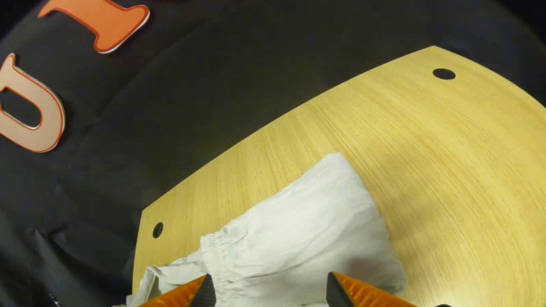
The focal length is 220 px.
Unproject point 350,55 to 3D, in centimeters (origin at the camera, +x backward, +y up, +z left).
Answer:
(-42.9, 25.9, -17.4)

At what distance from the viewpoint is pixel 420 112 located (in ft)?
1.05

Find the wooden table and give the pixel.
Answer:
(473,167)

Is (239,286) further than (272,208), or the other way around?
(272,208)

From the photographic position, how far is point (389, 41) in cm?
40.6

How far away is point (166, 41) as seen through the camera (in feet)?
0.98

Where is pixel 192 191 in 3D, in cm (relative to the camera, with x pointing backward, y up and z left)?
(-55.5, -11.3, 22.1)

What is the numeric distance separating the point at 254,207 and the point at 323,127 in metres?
0.23

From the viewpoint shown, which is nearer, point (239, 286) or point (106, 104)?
point (239, 286)

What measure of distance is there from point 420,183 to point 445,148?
8.1cm

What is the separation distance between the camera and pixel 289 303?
7.92 inches

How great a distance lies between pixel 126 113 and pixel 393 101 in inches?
21.06

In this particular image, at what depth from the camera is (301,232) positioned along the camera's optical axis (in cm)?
26.6

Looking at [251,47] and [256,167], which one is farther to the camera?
[256,167]

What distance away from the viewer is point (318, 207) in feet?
0.90

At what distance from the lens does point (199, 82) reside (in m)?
0.39

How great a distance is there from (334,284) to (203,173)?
52.4 centimetres

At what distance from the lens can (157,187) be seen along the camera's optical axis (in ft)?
1.83
